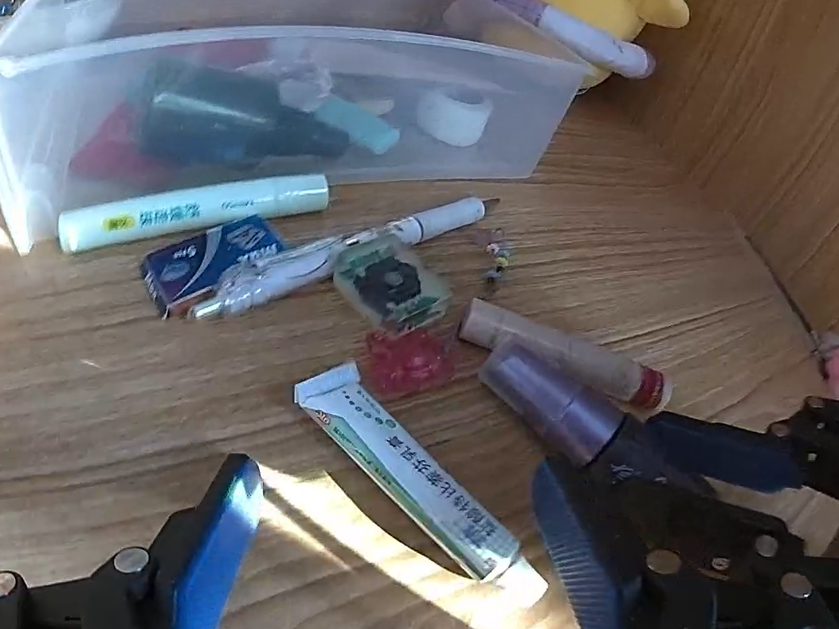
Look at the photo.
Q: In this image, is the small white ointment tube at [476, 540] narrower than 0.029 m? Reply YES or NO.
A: YES
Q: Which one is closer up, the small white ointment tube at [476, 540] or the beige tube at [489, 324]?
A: the small white ointment tube
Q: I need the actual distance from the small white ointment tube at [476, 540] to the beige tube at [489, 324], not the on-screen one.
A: 0.076 m
